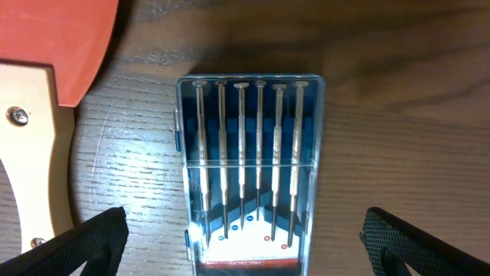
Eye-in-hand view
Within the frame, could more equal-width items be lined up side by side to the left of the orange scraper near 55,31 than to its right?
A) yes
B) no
B
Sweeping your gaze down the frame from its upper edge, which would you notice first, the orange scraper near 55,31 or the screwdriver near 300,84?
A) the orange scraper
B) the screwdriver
A
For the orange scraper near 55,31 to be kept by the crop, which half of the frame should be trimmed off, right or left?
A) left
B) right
B
